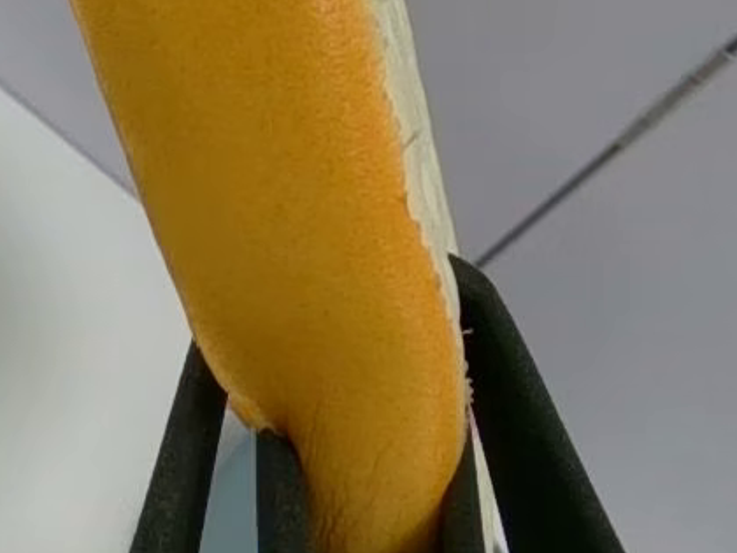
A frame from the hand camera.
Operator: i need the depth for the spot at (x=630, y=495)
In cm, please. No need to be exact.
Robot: ~47 cm
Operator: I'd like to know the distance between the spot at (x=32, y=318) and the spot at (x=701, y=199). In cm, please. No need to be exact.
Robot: ~24 cm
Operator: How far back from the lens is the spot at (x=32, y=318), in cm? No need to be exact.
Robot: ~41 cm
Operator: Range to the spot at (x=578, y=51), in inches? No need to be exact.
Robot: ~15 in
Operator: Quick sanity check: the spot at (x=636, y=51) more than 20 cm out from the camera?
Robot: yes
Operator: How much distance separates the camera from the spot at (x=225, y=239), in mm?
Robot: ~87 mm
